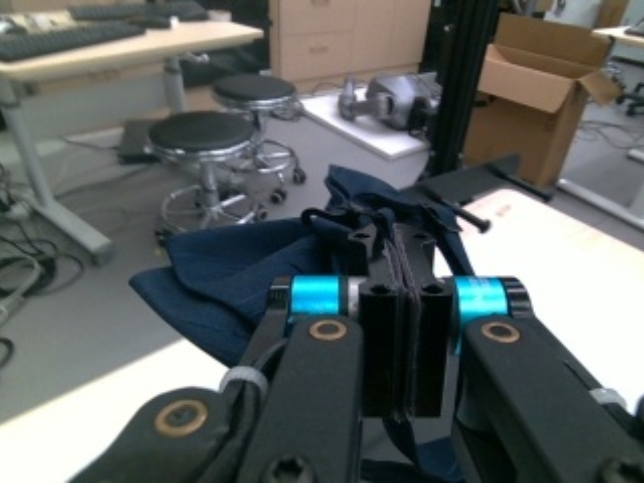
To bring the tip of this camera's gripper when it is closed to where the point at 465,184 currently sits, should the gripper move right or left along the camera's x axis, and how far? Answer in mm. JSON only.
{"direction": "right", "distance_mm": 76}

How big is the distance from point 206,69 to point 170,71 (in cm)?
65.7

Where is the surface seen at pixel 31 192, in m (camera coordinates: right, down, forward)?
(-1.114, -0.190, 1.714)

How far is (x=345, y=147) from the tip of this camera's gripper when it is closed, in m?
2.308

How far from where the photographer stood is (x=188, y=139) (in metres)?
1.326

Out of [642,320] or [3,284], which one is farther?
[3,284]

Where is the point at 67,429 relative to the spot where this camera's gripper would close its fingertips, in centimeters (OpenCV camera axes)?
(-20.8, 13.6, 22.4)

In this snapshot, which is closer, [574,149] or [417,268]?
[417,268]

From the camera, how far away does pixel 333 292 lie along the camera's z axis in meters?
0.089

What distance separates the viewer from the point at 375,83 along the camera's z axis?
8.246 ft

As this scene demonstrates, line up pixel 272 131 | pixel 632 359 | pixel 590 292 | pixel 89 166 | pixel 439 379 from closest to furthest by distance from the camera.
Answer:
1. pixel 439 379
2. pixel 632 359
3. pixel 590 292
4. pixel 89 166
5. pixel 272 131

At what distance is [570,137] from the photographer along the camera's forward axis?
1.972 meters

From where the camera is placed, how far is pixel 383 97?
2.416 metres

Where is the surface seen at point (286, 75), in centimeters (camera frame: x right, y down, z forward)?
(-23.1, -110.7, 290.9)

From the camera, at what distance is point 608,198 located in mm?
1990

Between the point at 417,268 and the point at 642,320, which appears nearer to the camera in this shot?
the point at 417,268

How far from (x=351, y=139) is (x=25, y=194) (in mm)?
1534

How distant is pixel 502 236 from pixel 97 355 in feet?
3.500

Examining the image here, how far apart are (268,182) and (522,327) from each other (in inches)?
72.62

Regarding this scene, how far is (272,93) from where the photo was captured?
64.92 inches

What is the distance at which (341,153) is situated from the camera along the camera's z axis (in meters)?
2.288

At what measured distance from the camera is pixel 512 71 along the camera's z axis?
1852 mm

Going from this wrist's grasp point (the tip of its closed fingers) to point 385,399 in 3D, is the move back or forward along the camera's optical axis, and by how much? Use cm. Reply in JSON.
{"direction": "back", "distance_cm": 2.5}

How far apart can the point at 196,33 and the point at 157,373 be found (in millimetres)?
1360

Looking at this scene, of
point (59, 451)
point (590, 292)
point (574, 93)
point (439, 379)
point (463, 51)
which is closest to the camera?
point (439, 379)

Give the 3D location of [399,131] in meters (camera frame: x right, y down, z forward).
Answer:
(0.447, -0.630, 2.482)

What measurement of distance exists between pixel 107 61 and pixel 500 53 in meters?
1.824
